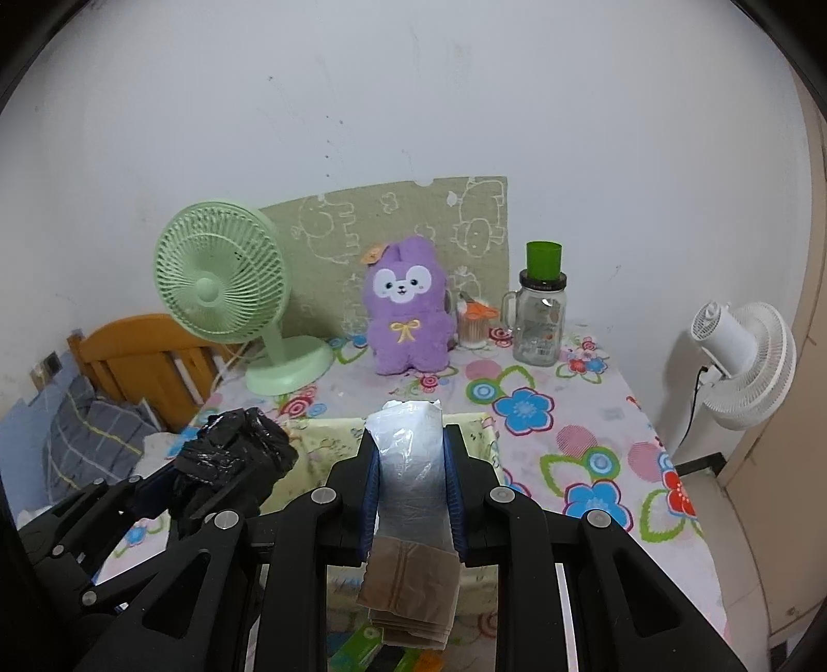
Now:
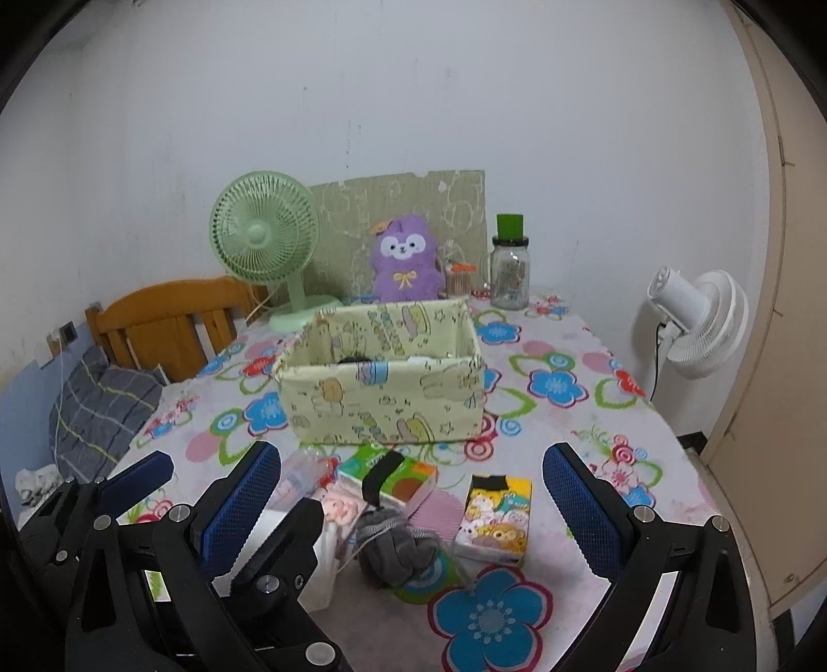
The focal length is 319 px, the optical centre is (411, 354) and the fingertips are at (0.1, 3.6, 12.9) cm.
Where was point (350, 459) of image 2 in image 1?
[340, 652]
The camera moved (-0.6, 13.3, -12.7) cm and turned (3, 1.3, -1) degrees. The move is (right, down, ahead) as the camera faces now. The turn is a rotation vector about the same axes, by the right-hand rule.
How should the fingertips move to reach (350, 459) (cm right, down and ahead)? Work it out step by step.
Same point in image 1: (340, 652)
Lens distortion: too large to triangulate
Depth by eye: about 26.5 cm
Right of the camera: about -5.3 cm
Down from the camera: about 9.2 cm
From the fingertips = (right, down, depth) - fingertips = (-5.3, 9.2, 26.5) - (0.1, 3.6, 12.9) = (-5.4, 5.6, 13.6) cm
Would the fingertips close on that exact spot? no
